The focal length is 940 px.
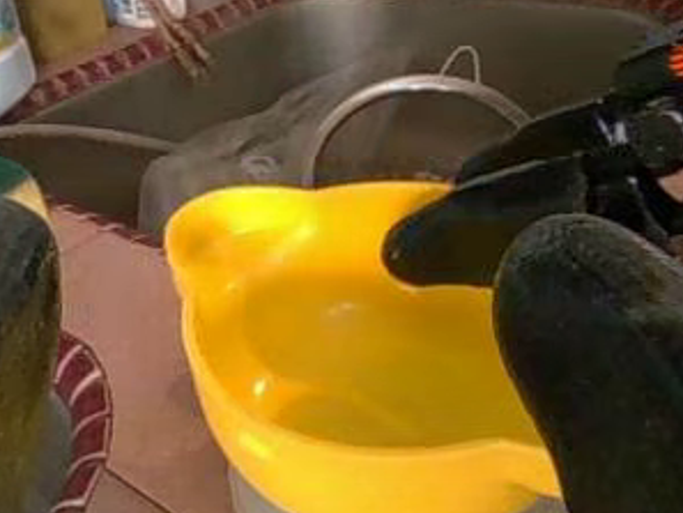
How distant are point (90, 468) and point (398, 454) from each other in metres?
0.13

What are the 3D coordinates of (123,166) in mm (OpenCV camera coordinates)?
(-154, -63, 635)

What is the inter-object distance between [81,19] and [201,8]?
104mm

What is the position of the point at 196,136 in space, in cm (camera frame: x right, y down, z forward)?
(-10.7, -8.8, 66.8)

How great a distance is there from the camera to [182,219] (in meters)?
0.28

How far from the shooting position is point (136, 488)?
28.6 centimetres

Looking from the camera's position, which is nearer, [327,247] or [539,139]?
[539,139]

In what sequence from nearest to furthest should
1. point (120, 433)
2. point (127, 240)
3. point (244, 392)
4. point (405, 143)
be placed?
1. point (244, 392)
2. point (120, 433)
3. point (127, 240)
4. point (405, 143)

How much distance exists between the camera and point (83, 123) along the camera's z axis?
623 mm

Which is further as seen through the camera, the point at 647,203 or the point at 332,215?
the point at 332,215

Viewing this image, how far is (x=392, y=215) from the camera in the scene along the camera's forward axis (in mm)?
285

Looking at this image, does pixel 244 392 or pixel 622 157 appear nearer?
pixel 622 157

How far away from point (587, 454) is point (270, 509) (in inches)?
7.73

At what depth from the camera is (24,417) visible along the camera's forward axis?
0.09 meters

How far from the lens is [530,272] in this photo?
0.10m

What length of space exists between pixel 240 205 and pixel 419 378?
2.95 inches

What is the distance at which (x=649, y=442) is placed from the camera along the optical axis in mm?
78

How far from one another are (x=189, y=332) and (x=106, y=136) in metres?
0.41

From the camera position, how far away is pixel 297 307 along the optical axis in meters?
0.29

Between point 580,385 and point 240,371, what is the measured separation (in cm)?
18.5

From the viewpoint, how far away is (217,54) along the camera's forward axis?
0.72m

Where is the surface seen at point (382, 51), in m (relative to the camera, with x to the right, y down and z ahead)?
(0.034, -0.173, 0.784)

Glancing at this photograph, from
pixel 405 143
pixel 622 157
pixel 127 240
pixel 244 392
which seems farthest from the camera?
pixel 405 143
